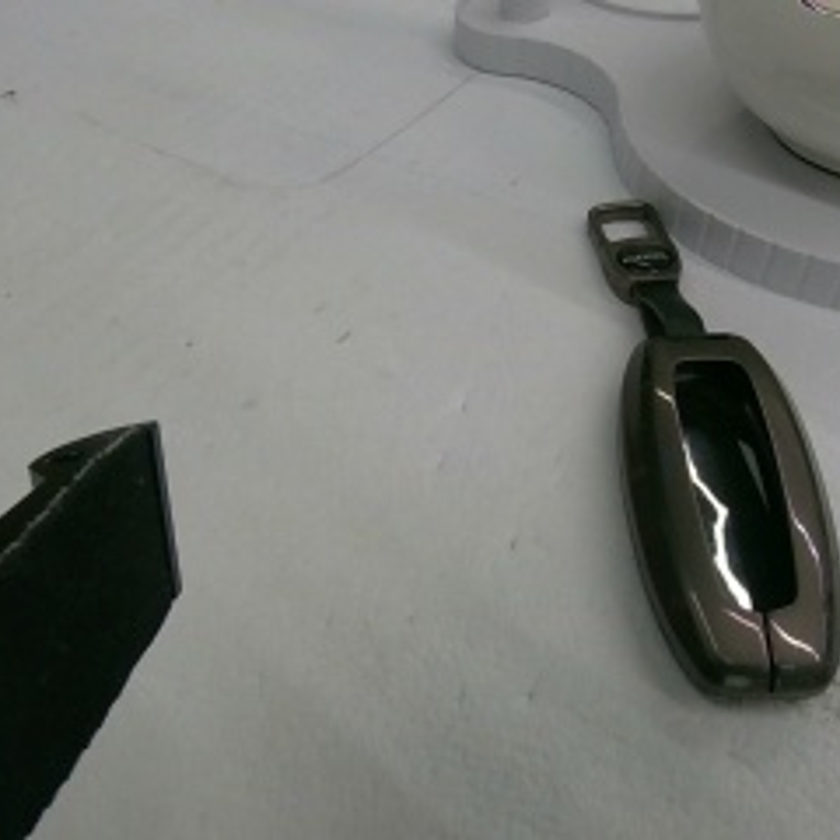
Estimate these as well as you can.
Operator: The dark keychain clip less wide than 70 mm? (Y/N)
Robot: Y.
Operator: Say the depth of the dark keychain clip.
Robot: Roughly 158 mm.
